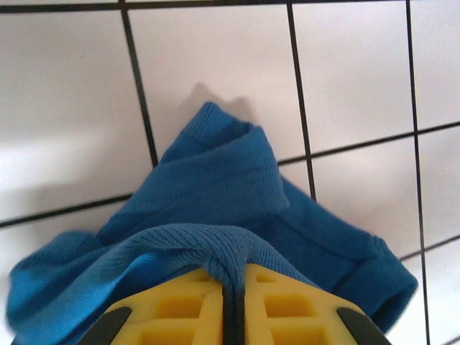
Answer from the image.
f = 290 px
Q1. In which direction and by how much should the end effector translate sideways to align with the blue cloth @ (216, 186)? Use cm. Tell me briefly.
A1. Something like 0.8 centimeters to the left.

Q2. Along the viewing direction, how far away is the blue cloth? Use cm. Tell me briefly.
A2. Its depth is about 15.8 centimeters.

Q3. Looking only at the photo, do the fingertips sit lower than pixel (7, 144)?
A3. Yes.

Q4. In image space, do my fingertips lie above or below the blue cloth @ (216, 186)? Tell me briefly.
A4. The fingertips appear below the blue cloth @ (216, 186) in the picture.

